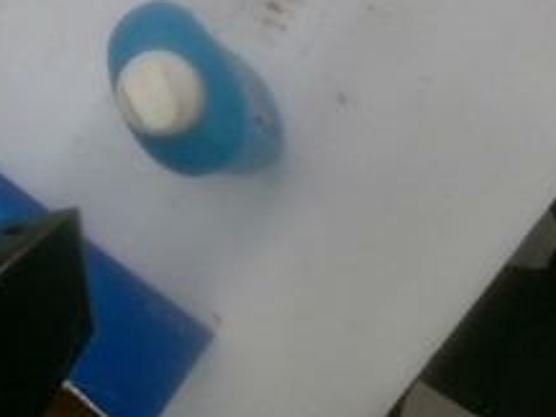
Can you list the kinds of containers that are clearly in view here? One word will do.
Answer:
Bottle
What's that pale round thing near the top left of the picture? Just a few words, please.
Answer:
a white bottle cap
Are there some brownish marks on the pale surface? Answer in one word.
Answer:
Yes
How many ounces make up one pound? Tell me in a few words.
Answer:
16 ounces
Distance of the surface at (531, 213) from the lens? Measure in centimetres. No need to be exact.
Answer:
39 centimeters
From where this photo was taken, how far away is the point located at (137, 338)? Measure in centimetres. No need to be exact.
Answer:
34 centimeters
